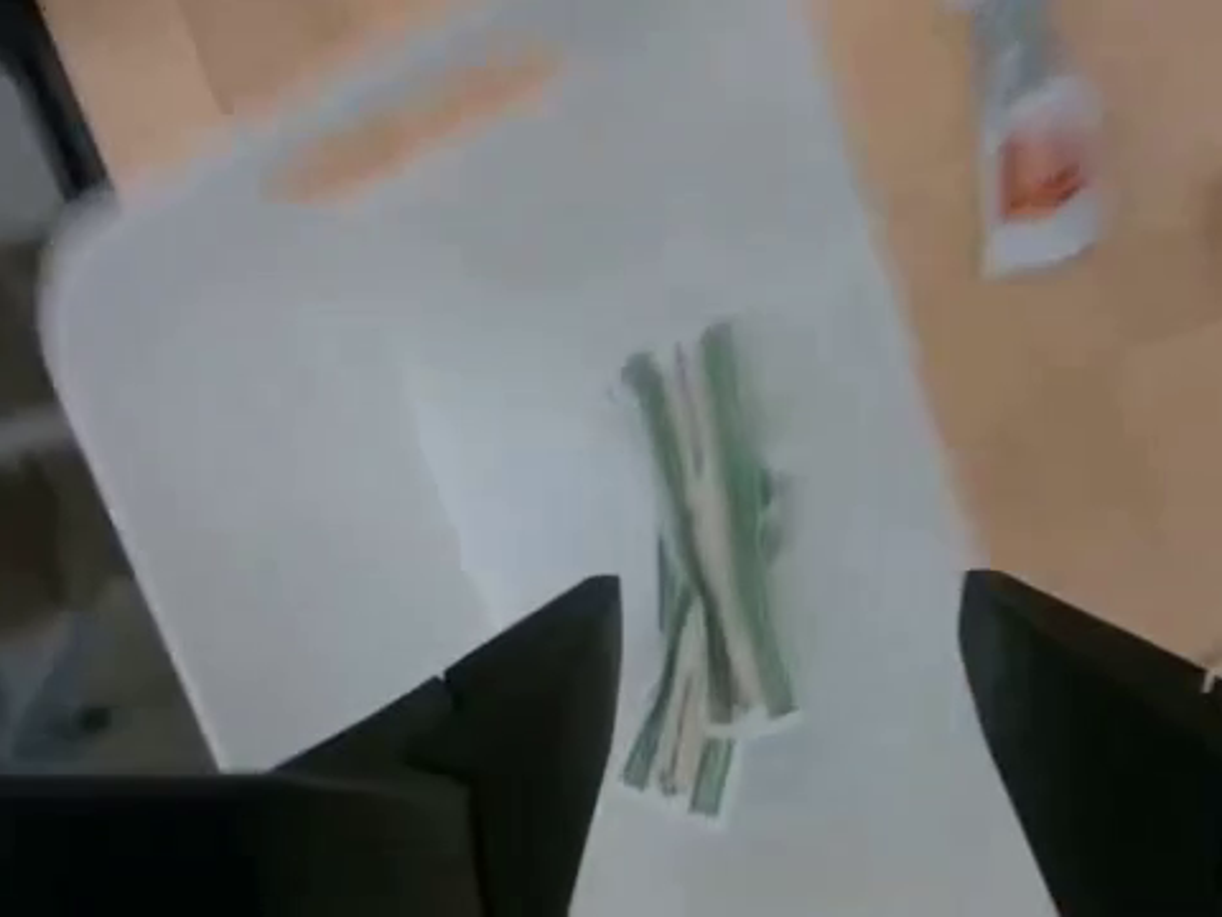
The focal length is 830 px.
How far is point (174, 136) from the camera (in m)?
0.23
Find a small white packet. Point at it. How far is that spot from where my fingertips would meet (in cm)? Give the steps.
Where the fingertips would meet: pixel (789, 603), depth ≈ 10.9 cm
Small white packet: pixel (1042, 113), depth ≈ 16.5 cm
Ahead = object depth - fingertip depth = 16.5 - 10.9 = 5.6 cm
Right of the fingertips ≈ 5.6 cm
Down from the fingertips ≈ -8.9 cm
Total distance = √(ahead² + right² + down²) = √(5.6² + 5.6² + (-8.9)²) = 11.9 cm
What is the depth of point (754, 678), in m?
0.20
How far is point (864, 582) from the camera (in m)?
0.19
